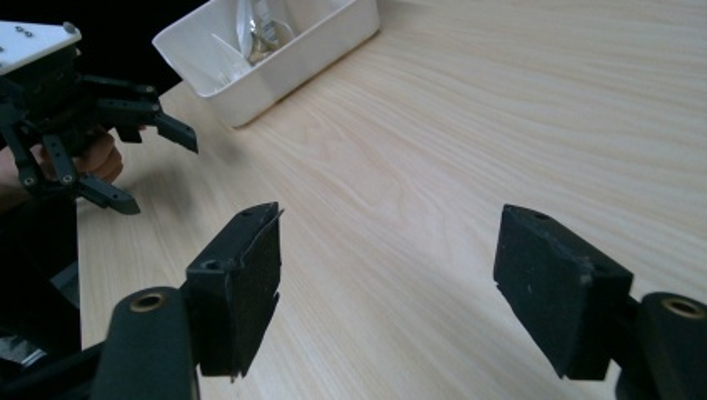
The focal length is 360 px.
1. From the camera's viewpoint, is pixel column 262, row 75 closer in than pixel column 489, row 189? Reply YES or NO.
NO.
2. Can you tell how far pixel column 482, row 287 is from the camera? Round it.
0.19 m.
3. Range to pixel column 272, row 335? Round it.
0.22 m.
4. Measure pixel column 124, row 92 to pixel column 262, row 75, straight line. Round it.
0.13 m.
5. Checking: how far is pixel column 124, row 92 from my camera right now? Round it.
0.31 m.
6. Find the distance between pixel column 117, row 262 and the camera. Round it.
0.33 m.
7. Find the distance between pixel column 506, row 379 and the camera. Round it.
0.16 m.
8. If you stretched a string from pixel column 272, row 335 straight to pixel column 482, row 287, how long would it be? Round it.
0.13 m.
